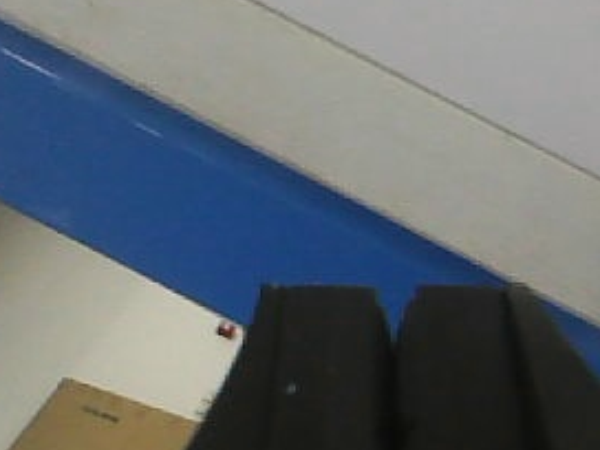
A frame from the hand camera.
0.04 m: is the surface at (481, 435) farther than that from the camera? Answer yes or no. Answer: Yes.
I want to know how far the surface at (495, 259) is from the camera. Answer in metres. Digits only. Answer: 0.22
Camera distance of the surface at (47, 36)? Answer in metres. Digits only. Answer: 0.23
